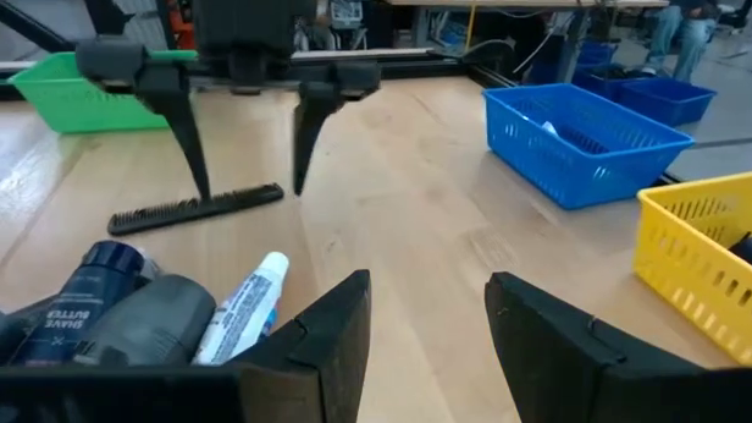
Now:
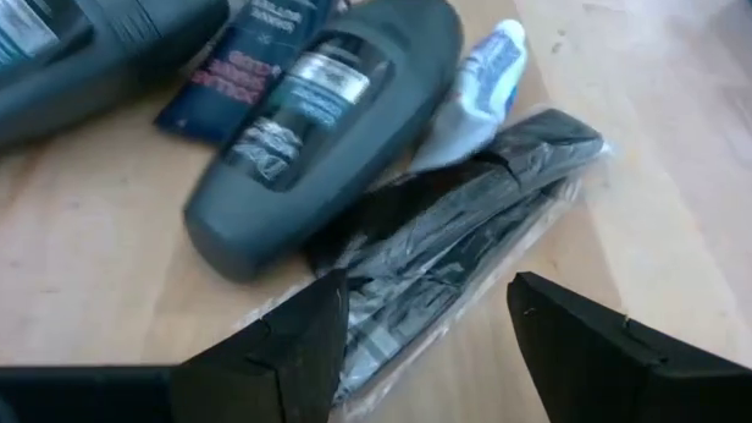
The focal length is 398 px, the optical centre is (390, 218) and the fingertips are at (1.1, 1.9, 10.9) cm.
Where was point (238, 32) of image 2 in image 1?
[34, 344]
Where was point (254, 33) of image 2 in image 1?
[48, 340]
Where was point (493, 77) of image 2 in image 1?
[240, 325]
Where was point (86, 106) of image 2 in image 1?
out of view
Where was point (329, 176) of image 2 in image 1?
out of view
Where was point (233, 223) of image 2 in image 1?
out of view
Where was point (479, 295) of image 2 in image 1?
out of view
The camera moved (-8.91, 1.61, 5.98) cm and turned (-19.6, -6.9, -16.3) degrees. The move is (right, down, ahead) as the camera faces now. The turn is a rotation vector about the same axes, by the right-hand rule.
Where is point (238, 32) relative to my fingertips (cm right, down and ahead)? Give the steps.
Match in image 1: (34, 344)
Lens distortion: small
With the camera's turn undone = (34, 344) rotated by (19.6, 6.9, 16.3) degrees = (113, 113)
Parallax in x = 113 - 238 = -125 px
Pixels from centre = 113 - 390 = -277 px
Depth = (focal length * move right - pixels from centre * move ahead) / parallax = (398 * (-8.91) - (-277) * 5.98) / (-125) = (-3546.18 - (-1656.46)) / (-125) = -1889.72 / (-125) = 15.1 cm
Right of the camera = (x - centre x) * depth / focal length = (238 - 390) * 15.1 / 398 = -5.8 cm
Down from the camera = (y - centre y) * depth / focal length = (32 - 218) * 15.1 / 398 = -7.1 cm
From the fingertips = (right, down, depth) - fingertips = (-5.8, -7.1, 15.1) - (1.1, 1.9, 10.9) = (-6.9, -9.0, 4.2) cm
Would closing now pinch that exact spot? no
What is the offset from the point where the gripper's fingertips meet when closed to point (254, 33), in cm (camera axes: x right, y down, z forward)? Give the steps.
Match in image 1: (48, 340)
Lens distortion: small
With the camera's turn undone = (48, 340) rotated by (19.6, 6.9, 16.3) degrees = (125, 113)
Parallax in x = 125 - 254 = -129 px
Pixels from centre = 125 - 390 = -265 px
Depth = (focal length * move right - pixels from centre * move ahead) / parallax = (398 * (-8.91) - (-265) * 5.98) / (-129) = (-3546.18 - (-1584.7)) / (-129) = -1961.48 / (-129) = 15.2 cm
Right of the camera = (x - centre x) * depth / focal length = (254 - 390) * 15.2 / 398 = -5.2 cm
Down from the camera = (y - centre y) * depth / focal length = (33 - 218) * 15.2 / 398 = -7.1 cm
From the fingertips = (right, down, depth) - fingertips = (-5.2, -7.1, 15.2) - (1.1, 1.9, 10.9) = (-6.3, -9.0, 4.3) cm
Would closing now pinch that exact spot? no
